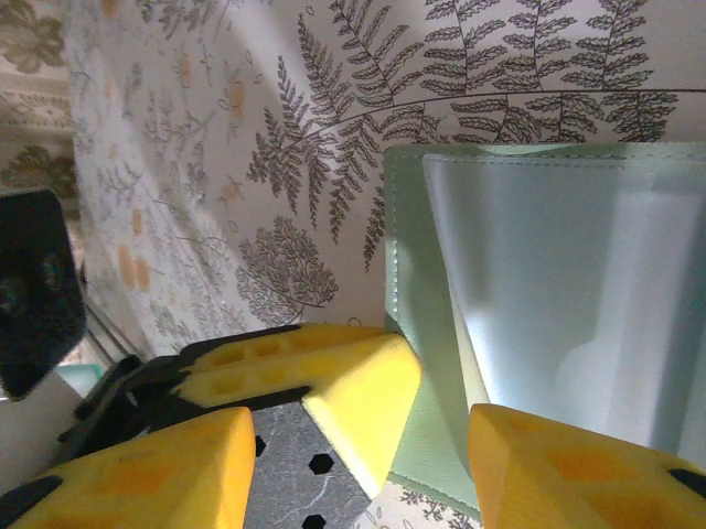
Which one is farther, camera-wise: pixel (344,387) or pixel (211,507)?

Pixel (344,387), I'd say.

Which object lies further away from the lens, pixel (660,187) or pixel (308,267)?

Pixel (308,267) is the more distant one.

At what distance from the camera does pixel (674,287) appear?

It's roughly 81 millimeters from the lens.

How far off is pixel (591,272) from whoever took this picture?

The depth is 91 millimeters.

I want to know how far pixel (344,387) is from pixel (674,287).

Around 73 millimeters, point to point.

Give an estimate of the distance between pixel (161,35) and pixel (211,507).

It's about 258 millimeters.

